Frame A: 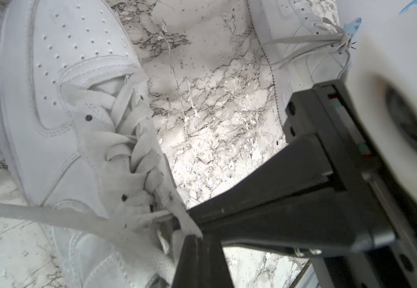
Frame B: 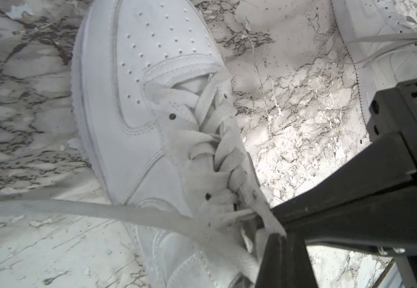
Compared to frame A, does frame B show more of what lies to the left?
Yes.
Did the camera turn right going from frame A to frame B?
No.
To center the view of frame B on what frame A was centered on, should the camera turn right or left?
Right.
